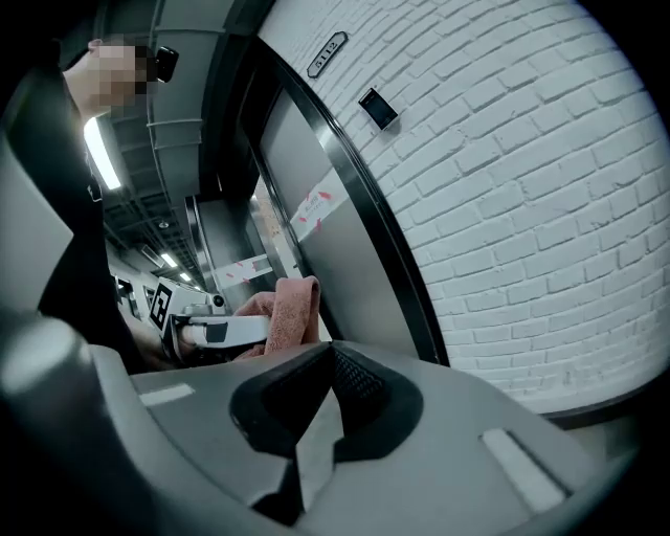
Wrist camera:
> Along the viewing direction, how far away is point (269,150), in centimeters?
118.7
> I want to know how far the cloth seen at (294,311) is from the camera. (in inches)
5.4
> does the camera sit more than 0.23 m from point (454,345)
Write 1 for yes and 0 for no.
1
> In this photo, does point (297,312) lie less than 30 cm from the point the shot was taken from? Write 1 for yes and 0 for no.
1
